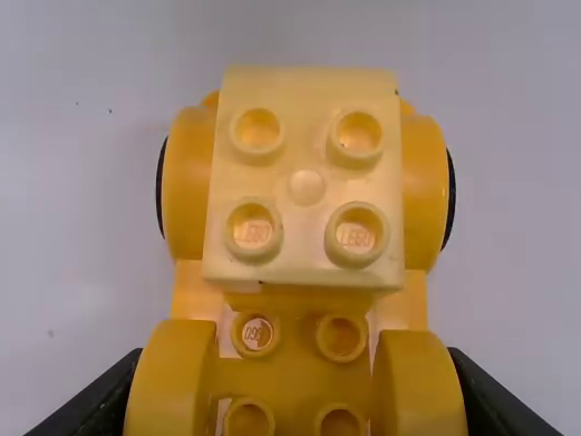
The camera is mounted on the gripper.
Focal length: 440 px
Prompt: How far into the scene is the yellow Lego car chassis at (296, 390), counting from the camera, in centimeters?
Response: 8.0

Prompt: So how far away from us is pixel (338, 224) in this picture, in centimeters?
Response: 7.1

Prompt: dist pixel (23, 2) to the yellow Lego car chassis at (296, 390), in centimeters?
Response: 15.1

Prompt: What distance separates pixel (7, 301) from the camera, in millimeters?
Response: 112

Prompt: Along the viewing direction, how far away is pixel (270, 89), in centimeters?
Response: 7.9

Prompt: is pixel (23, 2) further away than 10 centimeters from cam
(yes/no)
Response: Yes.

